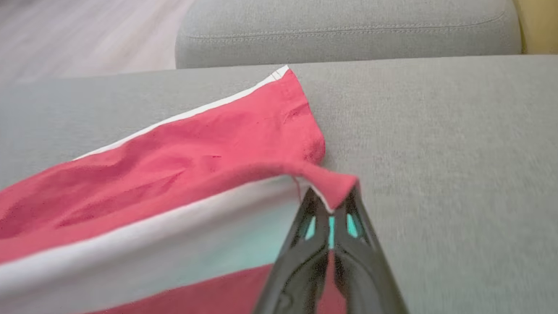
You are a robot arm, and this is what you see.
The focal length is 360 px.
> How far does the point at <406, 40> lie from the point of view of this shot in m? Leave out the unit.
0.49
> Which is closer: the point at <125, 32>, the point at <474, 74>?
point at <474, 74>
> Measure the point at <125, 32> to the point at <474, 74>, straight line. Use m. Leave out the unit.
1.40
> Give me the range from the camera to the point at <473, 312>. Use m. Leave out the unit.
0.20
